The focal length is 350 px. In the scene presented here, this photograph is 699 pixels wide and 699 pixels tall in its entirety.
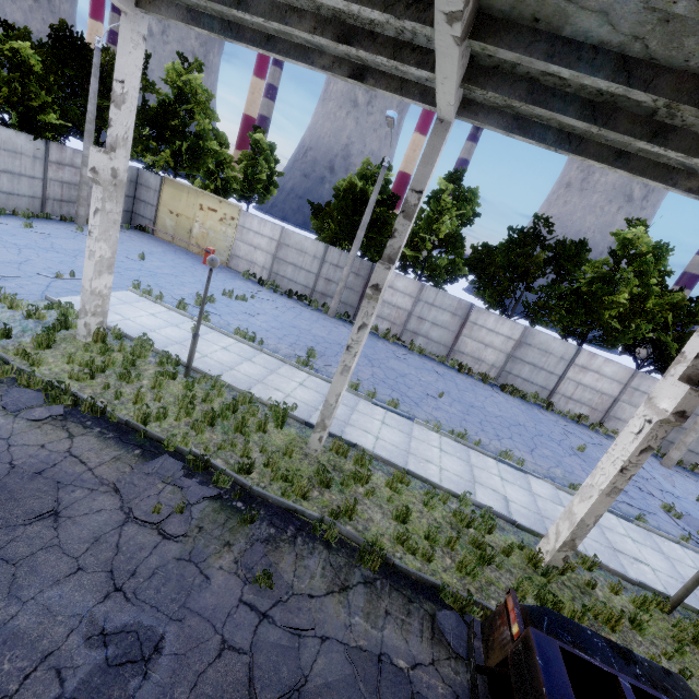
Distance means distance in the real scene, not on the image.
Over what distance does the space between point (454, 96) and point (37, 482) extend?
883 cm

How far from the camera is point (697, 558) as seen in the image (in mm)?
10648

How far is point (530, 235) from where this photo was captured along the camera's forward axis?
19.7 m

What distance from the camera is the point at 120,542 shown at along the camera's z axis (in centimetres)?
518

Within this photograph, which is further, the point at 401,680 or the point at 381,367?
the point at 381,367

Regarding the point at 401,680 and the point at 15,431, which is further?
the point at 15,431

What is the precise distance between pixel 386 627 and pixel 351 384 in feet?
25.6

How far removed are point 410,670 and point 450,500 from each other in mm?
4304

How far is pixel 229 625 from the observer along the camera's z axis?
15.5 ft

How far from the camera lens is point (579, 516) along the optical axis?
24.4ft

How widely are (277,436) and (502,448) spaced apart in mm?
8581

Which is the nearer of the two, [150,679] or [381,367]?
[150,679]

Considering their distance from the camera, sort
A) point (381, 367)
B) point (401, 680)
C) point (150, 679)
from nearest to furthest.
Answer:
point (150, 679)
point (401, 680)
point (381, 367)

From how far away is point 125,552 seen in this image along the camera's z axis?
16.6 ft

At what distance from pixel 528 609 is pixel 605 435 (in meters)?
17.9

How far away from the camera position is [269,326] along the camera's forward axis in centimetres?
1570

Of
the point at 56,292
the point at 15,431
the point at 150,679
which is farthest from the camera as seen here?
the point at 56,292

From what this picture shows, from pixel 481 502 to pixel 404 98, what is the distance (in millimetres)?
9286

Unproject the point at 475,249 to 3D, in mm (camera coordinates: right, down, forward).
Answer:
(7478, -5924, 20719)

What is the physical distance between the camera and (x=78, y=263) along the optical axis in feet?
47.0

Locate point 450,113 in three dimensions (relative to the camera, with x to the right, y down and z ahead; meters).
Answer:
(1.73, -4.05, 5.99)

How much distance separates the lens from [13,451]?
5.87 m

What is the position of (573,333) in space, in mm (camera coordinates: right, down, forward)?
(14068, -993, 21906)
